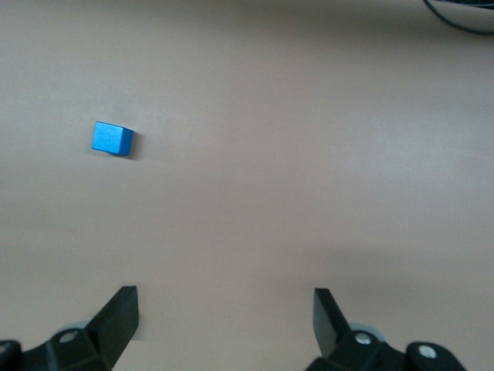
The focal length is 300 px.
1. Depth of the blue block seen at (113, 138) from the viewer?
Its depth is about 20.3 in.
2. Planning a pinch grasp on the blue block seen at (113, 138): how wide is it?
2.6 in, roughly.
